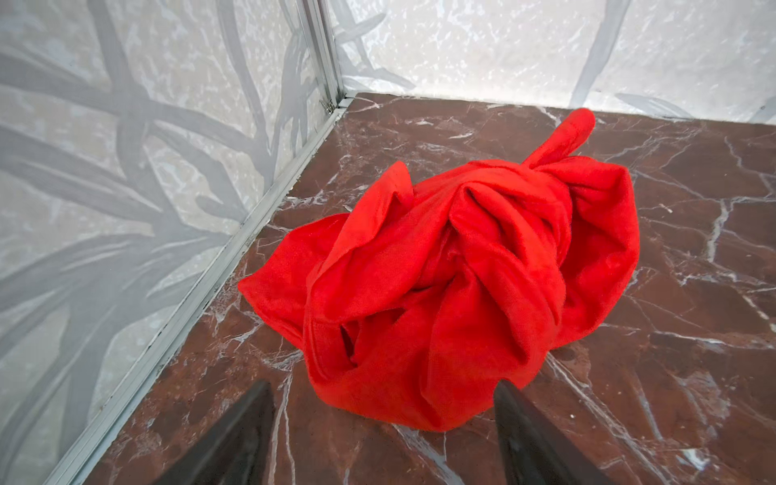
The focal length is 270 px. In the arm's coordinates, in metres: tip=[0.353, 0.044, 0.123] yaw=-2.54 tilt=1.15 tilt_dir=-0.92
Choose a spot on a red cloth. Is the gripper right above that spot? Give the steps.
Red cloth: at (424, 295)
Where the gripper would land: (397, 427)
Gap right in the image: about 0.021 m
Gap up in the image: about 0.067 m
Image right, in the arm's axes = (cos(yaw), sin(yaw)) = (cos(-2.54), sin(-2.54)) = (-0.824, -0.566)
Image up, in the arm's axes = (-sin(yaw), cos(yaw)) = (0.566, -0.824)
Move = gap right * image right + gap up * image up = 0.021 * (-0.824, -0.566) + 0.067 * (0.566, -0.824) = (0.021, -0.067) m
New position = tip + move = (0.353, 0.044) + (0.021, -0.067) = (0.374, -0.023) m
Length of the move = sqrt(0.021^2 + (-0.067)^2) = 0.070 m
Lined up (within 0.02 m)? 0.070 >= 0.02, so no
